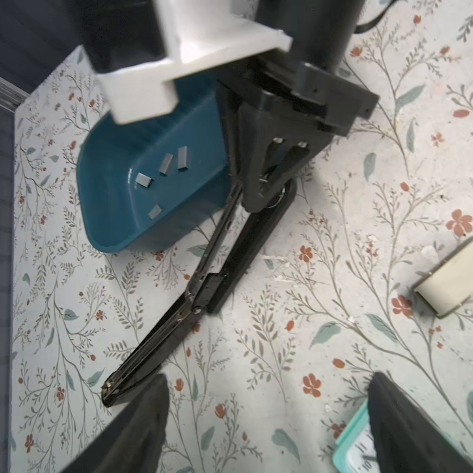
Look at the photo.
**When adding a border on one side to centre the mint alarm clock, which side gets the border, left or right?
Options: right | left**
right

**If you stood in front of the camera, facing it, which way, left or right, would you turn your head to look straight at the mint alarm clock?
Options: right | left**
left

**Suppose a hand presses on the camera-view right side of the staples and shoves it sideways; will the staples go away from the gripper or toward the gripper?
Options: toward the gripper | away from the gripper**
away from the gripper

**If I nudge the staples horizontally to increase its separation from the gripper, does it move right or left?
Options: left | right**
left

